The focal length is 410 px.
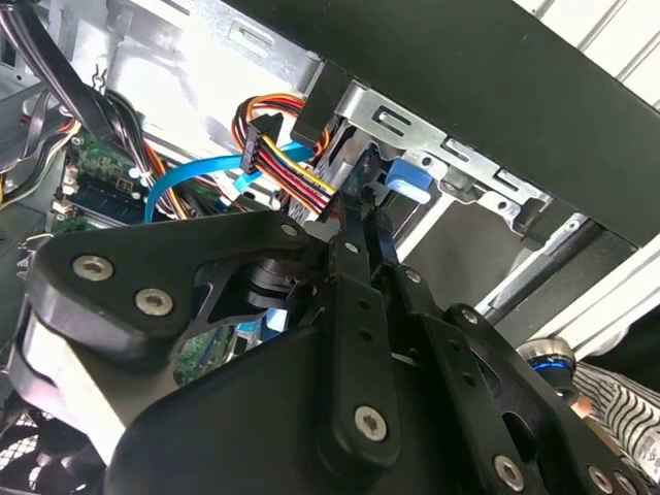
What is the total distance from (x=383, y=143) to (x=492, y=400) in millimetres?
96

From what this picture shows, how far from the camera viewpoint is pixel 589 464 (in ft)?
0.262

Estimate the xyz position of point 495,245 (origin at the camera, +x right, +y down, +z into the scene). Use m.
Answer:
(0.079, 0.000, 0.192)

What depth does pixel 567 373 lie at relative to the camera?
1.364ft

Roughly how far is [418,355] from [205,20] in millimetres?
102

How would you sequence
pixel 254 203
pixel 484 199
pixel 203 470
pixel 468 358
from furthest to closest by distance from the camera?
pixel 254 203 → pixel 484 199 → pixel 468 358 → pixel 203 470

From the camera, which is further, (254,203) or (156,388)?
(254,203)

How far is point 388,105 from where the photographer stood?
0.122 metres

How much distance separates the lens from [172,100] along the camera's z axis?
0.946ft

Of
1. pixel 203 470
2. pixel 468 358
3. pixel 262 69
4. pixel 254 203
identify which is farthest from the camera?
pixel 254 203

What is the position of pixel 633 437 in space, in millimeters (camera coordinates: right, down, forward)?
(485, 305, 642)

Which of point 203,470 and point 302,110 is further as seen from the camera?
point 302,110

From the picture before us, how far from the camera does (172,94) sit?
0.285m

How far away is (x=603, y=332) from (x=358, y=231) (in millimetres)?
422

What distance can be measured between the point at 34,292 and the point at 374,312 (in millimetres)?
63

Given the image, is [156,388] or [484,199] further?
[484,199]

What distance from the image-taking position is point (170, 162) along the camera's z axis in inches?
12.34

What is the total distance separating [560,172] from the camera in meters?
0.129

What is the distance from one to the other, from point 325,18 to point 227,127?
0.211 m

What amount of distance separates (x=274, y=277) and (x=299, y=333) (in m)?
0.027

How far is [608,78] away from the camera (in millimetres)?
113

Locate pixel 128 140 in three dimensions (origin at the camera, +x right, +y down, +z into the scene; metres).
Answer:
(-0.110, -0.058, 0.225)

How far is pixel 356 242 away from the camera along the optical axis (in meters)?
0.123
